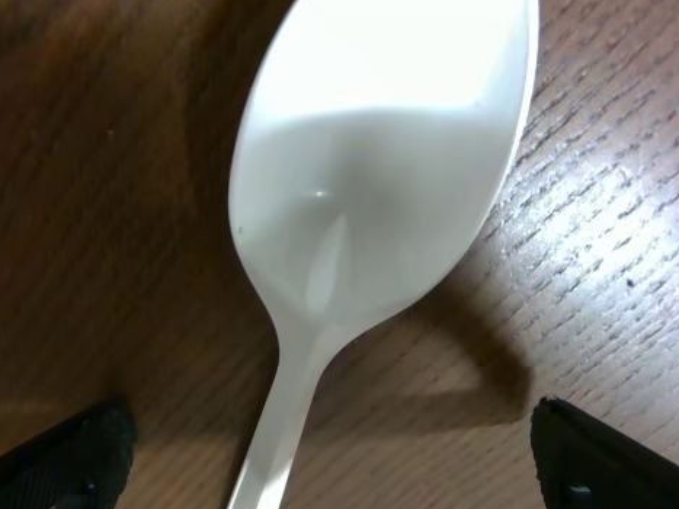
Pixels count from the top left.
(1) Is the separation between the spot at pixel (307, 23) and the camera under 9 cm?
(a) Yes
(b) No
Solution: (a) Yes
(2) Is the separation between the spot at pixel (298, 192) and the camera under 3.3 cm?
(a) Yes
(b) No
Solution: (b) No
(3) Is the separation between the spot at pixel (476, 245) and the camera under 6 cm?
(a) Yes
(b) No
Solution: (b) No
